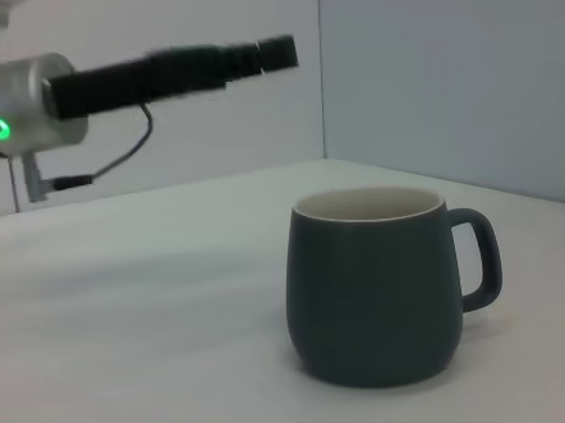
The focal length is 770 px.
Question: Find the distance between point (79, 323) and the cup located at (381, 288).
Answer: 225 millimeters

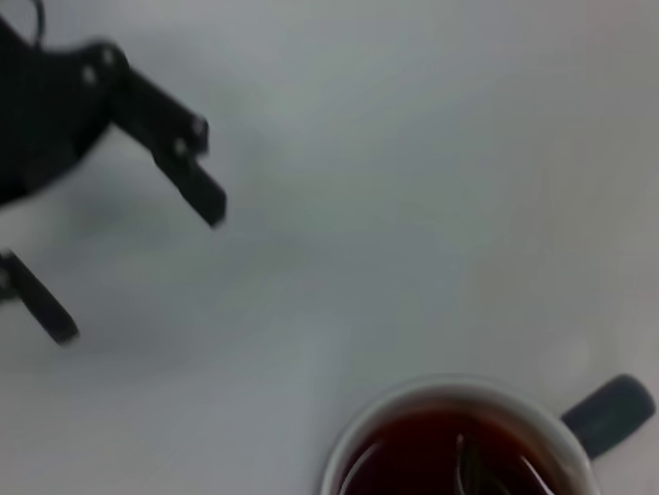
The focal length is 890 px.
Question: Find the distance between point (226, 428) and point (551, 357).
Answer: 129 millimeters

